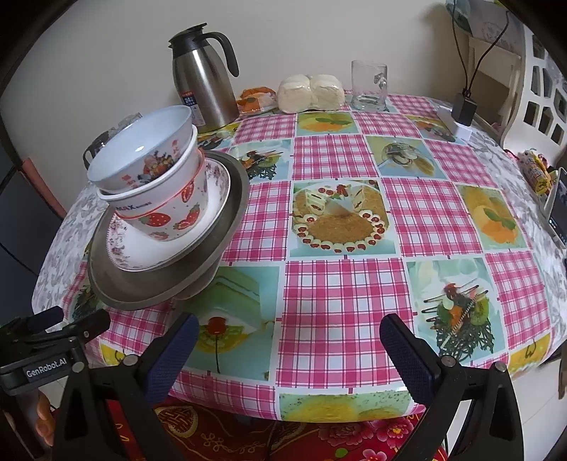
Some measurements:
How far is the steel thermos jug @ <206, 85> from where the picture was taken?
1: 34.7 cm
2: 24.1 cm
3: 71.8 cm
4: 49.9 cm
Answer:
1: 34.7 cm
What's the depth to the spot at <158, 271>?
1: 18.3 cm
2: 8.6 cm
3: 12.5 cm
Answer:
1: 18.3 cm
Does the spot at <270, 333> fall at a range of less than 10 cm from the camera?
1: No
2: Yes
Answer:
1: No
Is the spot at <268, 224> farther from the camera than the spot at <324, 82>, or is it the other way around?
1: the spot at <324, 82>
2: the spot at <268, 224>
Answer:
1: the spot at <324, 82>
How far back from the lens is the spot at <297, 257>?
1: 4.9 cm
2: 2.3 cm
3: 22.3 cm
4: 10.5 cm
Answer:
3: 22.3 cm
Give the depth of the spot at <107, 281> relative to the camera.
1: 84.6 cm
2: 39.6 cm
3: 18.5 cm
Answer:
3: 18.5 cm
